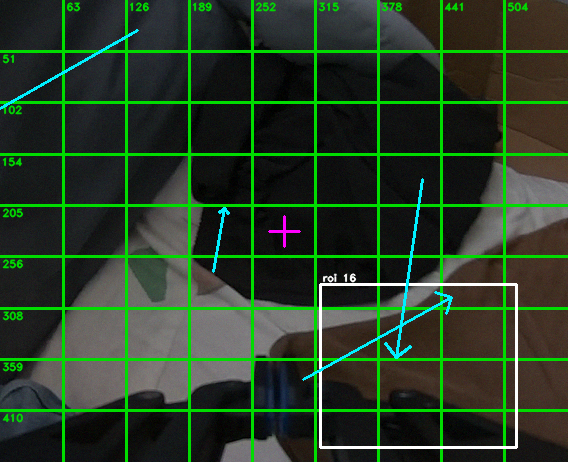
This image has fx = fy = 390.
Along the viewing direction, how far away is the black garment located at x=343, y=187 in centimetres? 29.1 centimeters
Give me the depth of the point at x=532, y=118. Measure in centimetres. 46.7 centimeters
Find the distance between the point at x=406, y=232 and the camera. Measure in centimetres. 27.2 centimeters
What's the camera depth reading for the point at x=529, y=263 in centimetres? 27.1 centimeters
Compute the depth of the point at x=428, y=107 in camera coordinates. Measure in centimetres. 29.2 centimeters
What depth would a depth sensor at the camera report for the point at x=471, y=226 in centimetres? 28.4 centimeters
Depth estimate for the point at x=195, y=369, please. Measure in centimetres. 24.4 centimeters
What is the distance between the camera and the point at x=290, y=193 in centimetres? 29.5 centimeters
